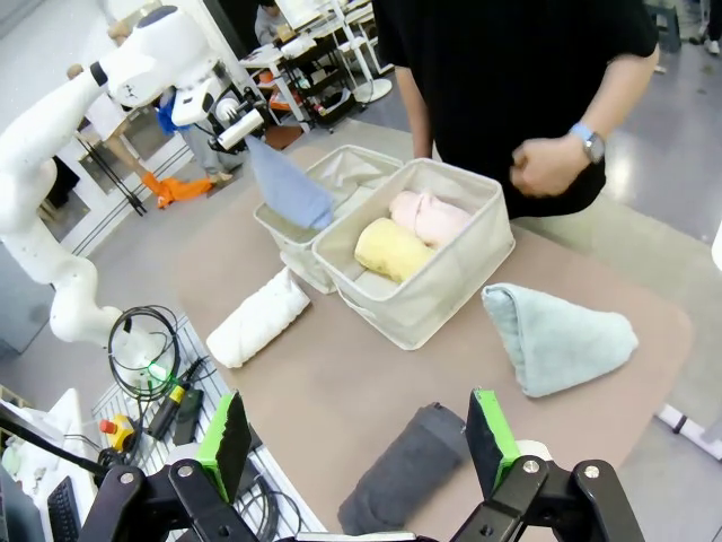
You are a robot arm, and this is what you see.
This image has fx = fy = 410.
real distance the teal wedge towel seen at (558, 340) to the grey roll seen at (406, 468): 0.242 meters
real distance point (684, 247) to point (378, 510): 1.766 meters
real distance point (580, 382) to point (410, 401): 0.254 meters
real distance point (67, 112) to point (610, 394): 0.957 meters
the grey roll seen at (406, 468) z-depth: 0.467 meters
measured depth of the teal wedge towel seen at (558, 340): 0.451 meters
